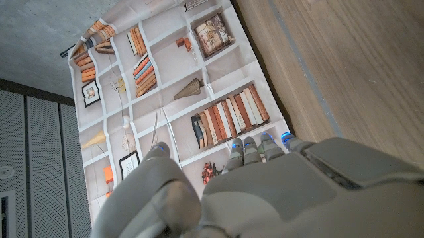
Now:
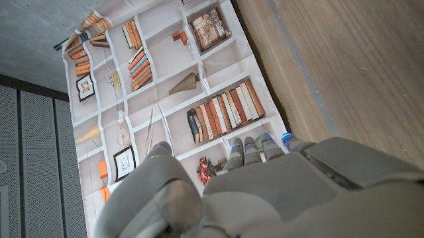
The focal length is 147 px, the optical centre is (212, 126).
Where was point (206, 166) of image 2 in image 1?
[211, 171]
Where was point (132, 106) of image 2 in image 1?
[137, 111]
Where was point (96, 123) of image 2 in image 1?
[101, 129]
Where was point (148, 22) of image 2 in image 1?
[152, 29]
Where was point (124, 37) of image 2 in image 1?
[128, 43]
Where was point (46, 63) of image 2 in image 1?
[52, 69]
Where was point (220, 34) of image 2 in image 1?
[224, 39]
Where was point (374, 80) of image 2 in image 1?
[383, 93]
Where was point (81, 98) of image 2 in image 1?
[86, 104]
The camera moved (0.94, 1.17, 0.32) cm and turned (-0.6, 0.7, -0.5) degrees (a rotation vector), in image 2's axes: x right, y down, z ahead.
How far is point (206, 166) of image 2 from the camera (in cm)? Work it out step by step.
Same point in image 1: (211, 171)
Lens distortion: small
Corrected for the turn = (211, 171) rotated by (0.6, -0.7, 0.5) degrees = (209, 169)
Parallax in x = 209 − 206 = 3 px, too small to triangulate
Estimated depth ≈ 50.3 cm
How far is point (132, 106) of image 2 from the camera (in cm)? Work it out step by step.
Same point in image 1: (137, 111)
Lens distortion: small
Corrected for the turn = (137, 111) rotated by (0.6, -0.7, 0.5) degrees = (135, 109)
Parallax in x = 135 − 132 = 3 px, too small to triangulate
Estimated depth ≈ 61.8 cm
